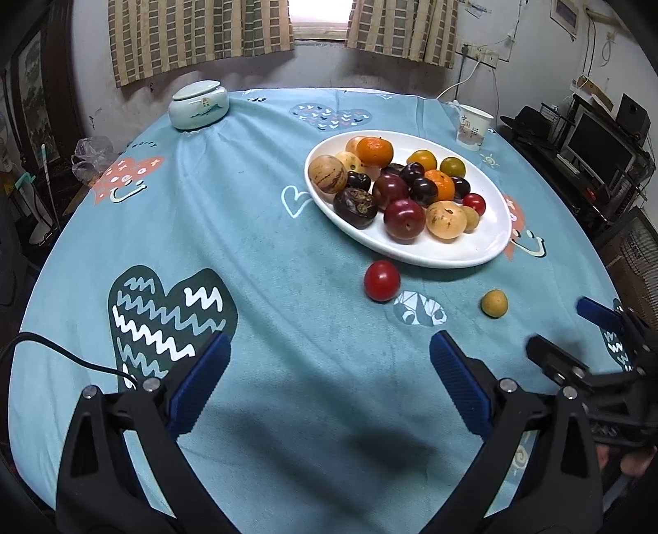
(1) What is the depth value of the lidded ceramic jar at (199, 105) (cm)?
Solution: 38.2 centimeters
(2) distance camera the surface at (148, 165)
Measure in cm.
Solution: 33.2 centimeters
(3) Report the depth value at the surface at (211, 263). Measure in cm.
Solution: 21.8 centimeters
